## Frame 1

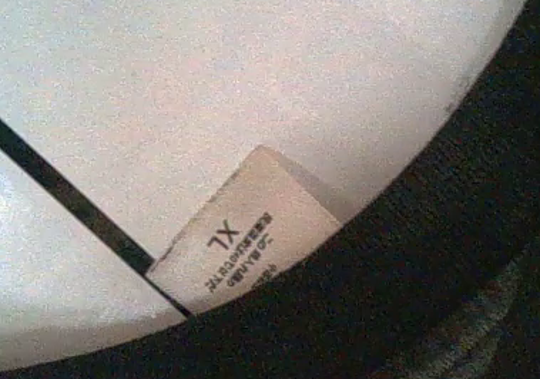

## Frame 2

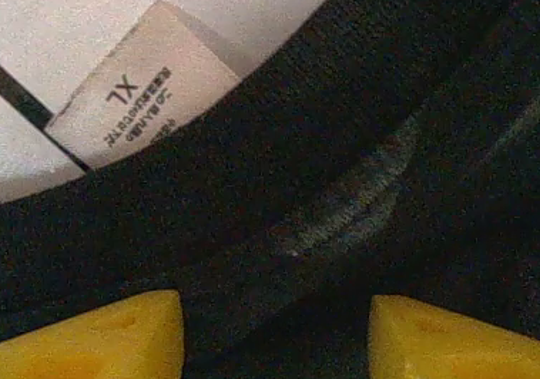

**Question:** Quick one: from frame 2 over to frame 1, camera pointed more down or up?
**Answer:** up

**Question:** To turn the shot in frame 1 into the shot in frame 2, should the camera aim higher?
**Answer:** no

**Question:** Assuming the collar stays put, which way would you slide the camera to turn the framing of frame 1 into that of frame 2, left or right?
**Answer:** right

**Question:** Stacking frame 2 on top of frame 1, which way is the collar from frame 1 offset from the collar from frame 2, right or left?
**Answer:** right

